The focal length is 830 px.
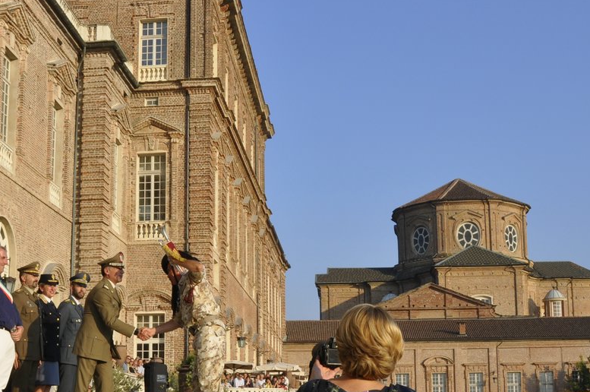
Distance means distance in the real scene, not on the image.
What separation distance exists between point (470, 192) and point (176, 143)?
5364 centimetres

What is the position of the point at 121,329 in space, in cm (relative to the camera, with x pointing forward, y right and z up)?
(812, -174, -133)

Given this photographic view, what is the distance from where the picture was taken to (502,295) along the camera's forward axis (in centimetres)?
7424

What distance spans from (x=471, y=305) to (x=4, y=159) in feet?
179

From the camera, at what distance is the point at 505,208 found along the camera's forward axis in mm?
79501

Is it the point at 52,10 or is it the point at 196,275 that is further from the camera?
the point at 52,10

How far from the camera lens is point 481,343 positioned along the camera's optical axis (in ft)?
197

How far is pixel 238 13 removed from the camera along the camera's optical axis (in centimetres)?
3624

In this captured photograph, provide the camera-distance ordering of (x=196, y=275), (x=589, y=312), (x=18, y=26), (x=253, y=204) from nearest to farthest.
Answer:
(x=196, y=275) → (x=18, y=26) → (x=253, y=204) → (x=589, y=312)

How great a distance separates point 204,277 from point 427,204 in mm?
73094

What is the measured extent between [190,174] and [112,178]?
3400 mm

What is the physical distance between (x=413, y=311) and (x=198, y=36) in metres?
43.4

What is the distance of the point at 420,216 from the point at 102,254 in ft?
190

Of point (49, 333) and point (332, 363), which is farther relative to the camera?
point (49, 333)

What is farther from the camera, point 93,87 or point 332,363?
point 93,87

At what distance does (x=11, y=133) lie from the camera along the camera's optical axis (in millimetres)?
21715

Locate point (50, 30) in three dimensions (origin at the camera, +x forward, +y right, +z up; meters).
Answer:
(24.57, -7.24, 4.87)

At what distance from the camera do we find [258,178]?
169ft

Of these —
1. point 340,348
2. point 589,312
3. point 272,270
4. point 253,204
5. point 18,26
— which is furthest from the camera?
point 589,312

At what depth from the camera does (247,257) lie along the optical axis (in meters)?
44.5

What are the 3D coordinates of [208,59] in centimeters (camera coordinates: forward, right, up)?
(3172, -330, 512)

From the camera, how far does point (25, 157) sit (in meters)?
22.3

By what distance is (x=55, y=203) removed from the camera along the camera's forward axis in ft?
80.5
